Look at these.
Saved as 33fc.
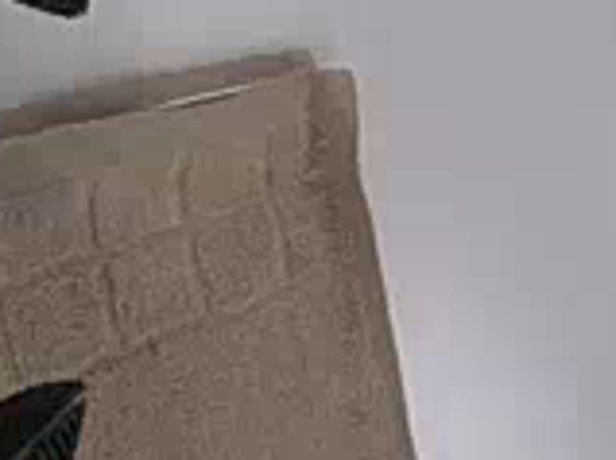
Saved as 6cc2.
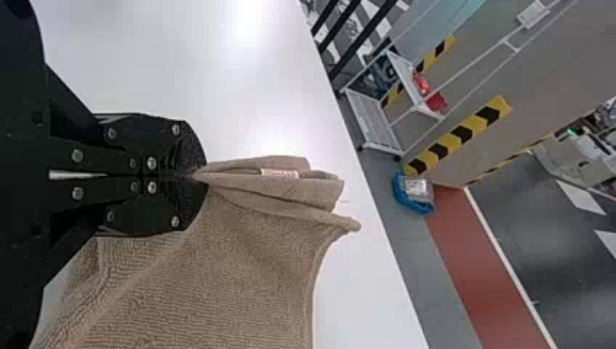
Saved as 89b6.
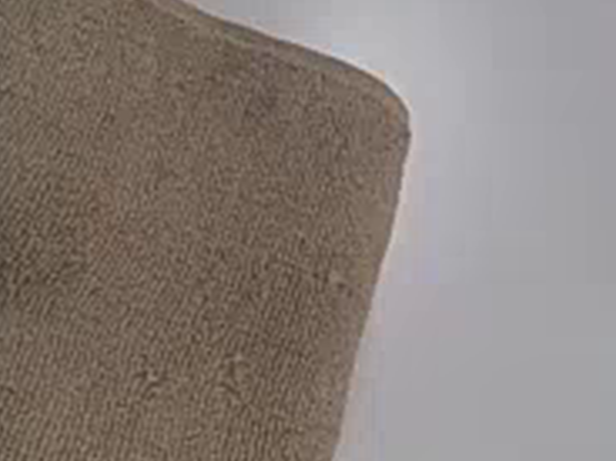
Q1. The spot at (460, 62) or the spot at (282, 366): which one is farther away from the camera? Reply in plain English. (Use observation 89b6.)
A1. The spot at (460, 62) lies farther out.

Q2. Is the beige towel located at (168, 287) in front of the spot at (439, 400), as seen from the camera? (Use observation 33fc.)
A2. Yes

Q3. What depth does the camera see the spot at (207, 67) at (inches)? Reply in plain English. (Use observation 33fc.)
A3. Approximately 10.8 in.

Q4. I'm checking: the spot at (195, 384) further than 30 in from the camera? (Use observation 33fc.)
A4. No

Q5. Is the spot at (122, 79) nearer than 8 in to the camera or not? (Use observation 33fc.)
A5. No

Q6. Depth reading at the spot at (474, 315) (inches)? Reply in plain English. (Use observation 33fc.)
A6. 13.6 in from the camera.

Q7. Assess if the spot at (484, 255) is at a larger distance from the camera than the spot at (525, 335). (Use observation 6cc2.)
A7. Yes

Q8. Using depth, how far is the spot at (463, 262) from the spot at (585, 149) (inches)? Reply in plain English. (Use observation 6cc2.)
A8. ~259.0 in

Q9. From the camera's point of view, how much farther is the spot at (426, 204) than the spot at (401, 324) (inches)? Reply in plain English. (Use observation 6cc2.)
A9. The spot at (426, 204) sits 69.6 in further back.

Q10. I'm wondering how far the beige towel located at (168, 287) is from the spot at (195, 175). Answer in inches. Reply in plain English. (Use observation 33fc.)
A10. ~1.4 in

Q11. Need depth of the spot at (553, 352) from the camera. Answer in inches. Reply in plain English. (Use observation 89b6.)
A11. It's about 14.4 in away.

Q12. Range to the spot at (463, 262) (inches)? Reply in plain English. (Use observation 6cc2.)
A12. Depth: 86.6 in.

